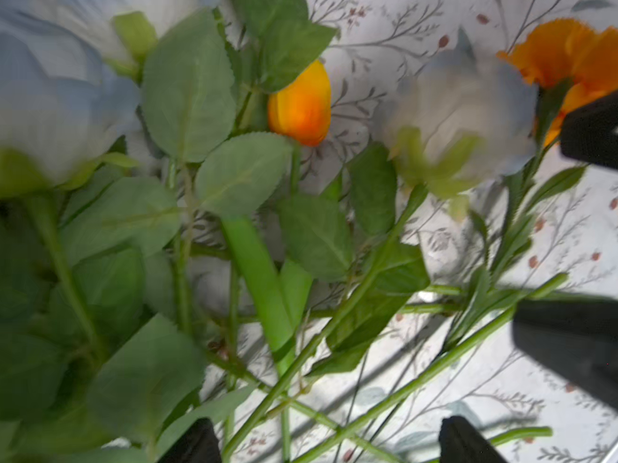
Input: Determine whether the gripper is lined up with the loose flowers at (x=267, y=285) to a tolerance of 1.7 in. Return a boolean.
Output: true
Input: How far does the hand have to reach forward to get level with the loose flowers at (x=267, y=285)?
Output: 2.8 in
